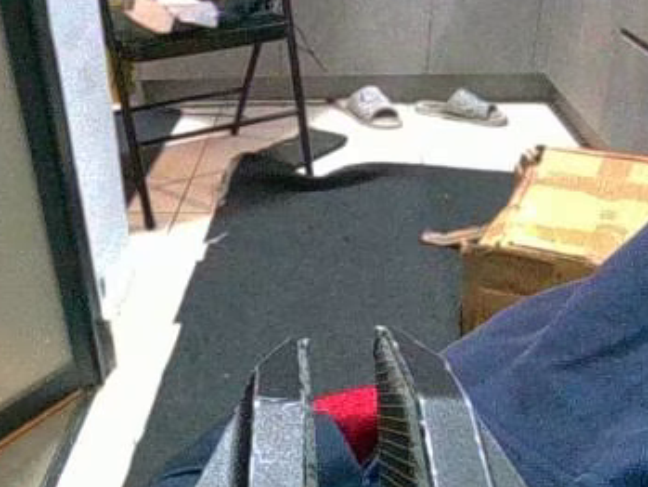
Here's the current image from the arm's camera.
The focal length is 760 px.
Q1. What's the z-distance of the cardboard box near column 593, row 207 from the camera? [m] Roughly is fine. Digits only.
A1. 1.16

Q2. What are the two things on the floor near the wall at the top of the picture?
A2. A pair of slippers

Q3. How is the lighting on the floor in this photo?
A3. Bright light makes parts of the pale floor look washed out.

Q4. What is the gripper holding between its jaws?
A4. Nothing

Q5. Compute the depth of pixel column 45, row 251 in camera coordinates. [m] Roughly is fine. Digits only.
A5. 0.99

Q6. Find the distance between pixel column 26, row 415 and the camera. [m] Roughly is fine. Digits only.
A6. 1.01

Q7. In three-dimensional space, how far apart are the cardboard box near column 593, row 207 and pixel column 47, row 205? [m] Roughly is fine. Digits only.
A7. 0.78

